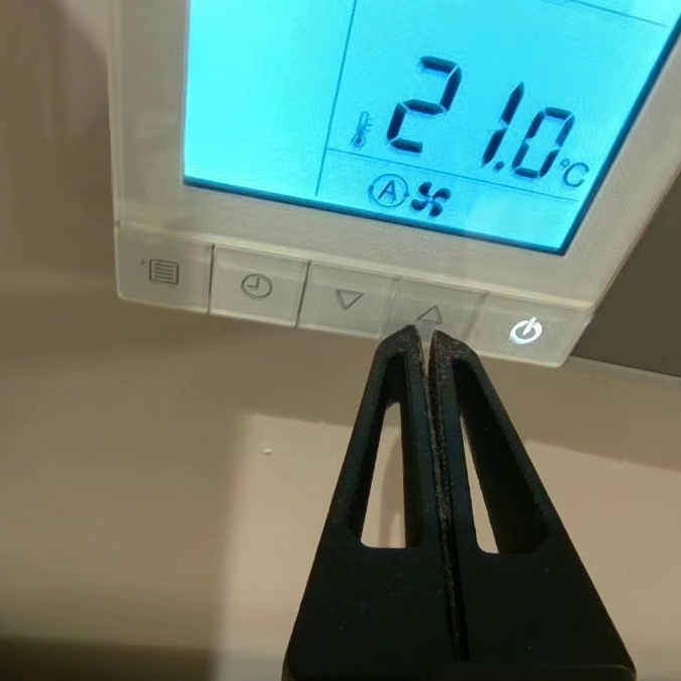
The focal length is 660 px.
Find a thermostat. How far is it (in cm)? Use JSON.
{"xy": [399, 160], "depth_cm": 10.0}
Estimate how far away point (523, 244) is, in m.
0.11
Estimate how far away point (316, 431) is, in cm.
16.7
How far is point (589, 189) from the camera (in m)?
0.10
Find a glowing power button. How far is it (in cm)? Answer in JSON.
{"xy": [525, 331], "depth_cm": 12.3}
